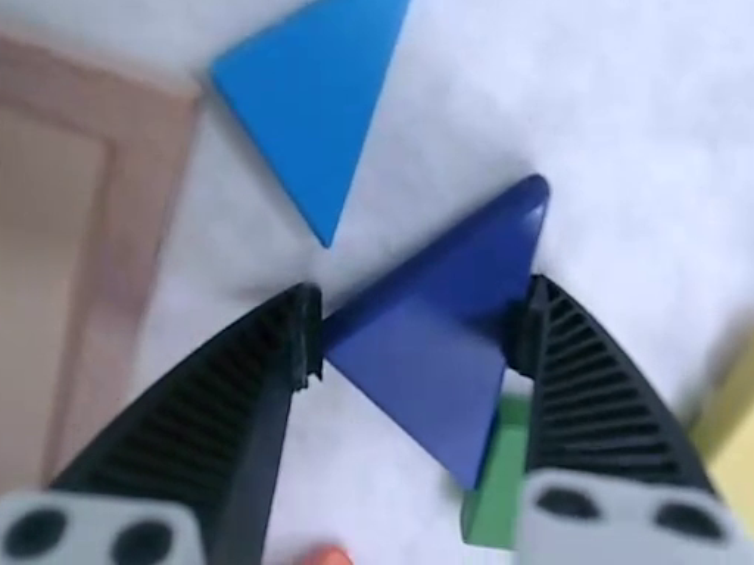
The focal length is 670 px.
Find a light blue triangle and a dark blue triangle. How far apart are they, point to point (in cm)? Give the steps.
Light blue triangle: at (318, 86), depth: about 9.5 cm
Dark blue triangle: at (436, 330), depth: about 11.6 cm
Offset across the image: about 4.3 cm
Depth offset = 11.6 - 9.5 = 2.1 cm
Total distance = sqrt(offset across the image^2 + depth offset^2) = sqrt(4.3^2 + 2.1^2) = 4.8 cm
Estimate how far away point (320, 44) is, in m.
0.092
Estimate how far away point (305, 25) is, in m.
0.091
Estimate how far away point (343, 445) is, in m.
0.140
